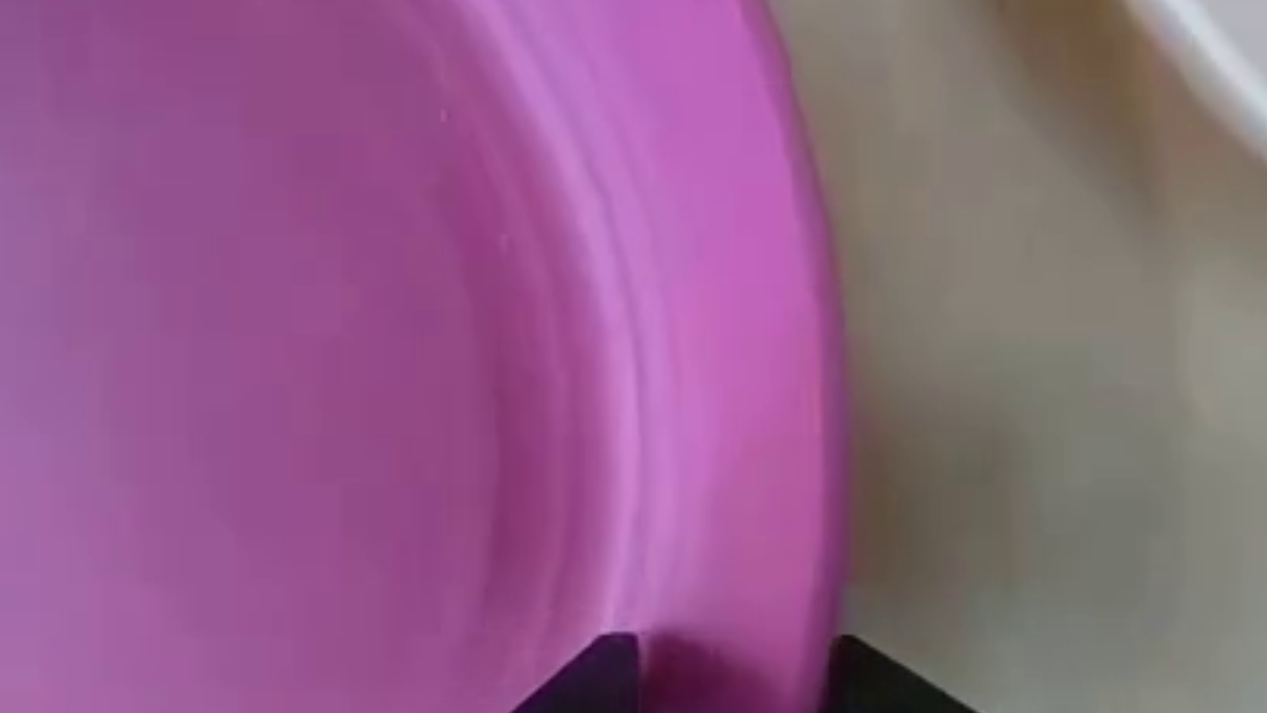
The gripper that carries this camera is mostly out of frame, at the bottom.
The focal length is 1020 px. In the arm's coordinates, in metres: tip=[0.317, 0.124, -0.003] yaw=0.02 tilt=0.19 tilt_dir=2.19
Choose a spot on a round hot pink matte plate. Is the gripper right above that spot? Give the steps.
Round hot pink matte plate: at (242, 304)
Where the gripper would land: (741, 682)
Error right in the image: about -0.055 m
Error up in the image: about 0.041 m
Image right, in the arm's axes = (cos(yaw), sin(yaw)) = (cos(0.02), sin(0.02)) = (1.000, 0.020)
Image up, in the arm's axes = (-sin(yaw), cos(yaw)) = (-0.020, 1.000)
Move = error right * image right + error up * image up = -0.055 * (1.000, 0.020) + 0.041 * (-0.020, 1.000) = (-0.056, 0.040) m
Goal = tip + move = (0.317, 0.124) + (-0.056, 0.040) = (0.261, 0.164) m
Distance to move = sqrt((-0.056)^2 + 0.040^2) = 0.069 m
Lined up (within 0.02 m)? 0.069 >= 0.02, so no
